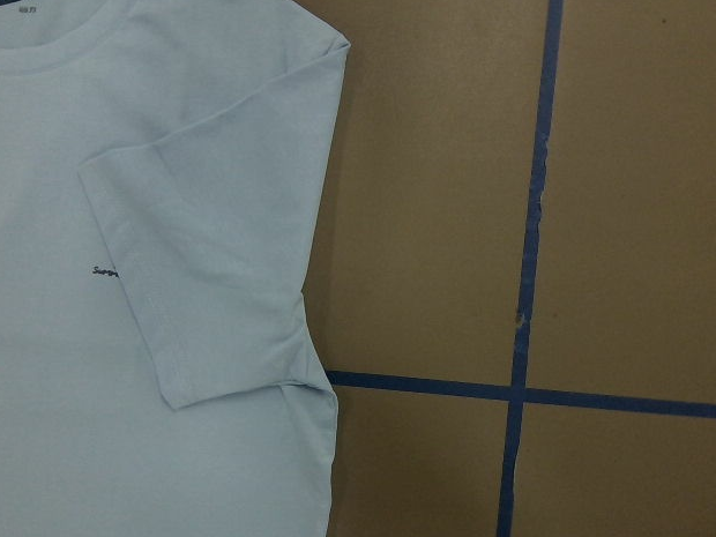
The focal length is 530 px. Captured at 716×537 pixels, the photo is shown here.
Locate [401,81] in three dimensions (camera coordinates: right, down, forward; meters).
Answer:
(0.030, -0.129, 0.368)

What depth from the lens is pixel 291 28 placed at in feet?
1.207

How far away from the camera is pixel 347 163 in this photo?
0.369m

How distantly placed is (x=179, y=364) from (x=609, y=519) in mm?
313

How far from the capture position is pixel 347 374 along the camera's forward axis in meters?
0.370

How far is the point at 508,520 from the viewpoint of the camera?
36.7 centimetres

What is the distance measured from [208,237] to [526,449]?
263mm

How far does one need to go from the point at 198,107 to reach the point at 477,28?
20.1 centimetres

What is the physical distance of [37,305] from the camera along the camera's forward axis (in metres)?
0.366

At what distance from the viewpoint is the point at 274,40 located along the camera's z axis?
368 mm

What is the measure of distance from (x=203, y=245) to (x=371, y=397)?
156mm

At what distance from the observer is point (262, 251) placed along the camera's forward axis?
36.7 cm

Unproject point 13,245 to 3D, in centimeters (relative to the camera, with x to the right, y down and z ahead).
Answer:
(-23.8, -1.6, 36.8)

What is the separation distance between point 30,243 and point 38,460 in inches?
5.89

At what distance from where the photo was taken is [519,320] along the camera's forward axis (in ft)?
1.204

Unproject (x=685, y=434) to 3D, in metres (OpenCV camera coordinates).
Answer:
(0.225, 0.114, 0.365)

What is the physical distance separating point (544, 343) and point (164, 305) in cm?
26.2

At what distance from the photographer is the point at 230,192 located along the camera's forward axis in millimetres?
369
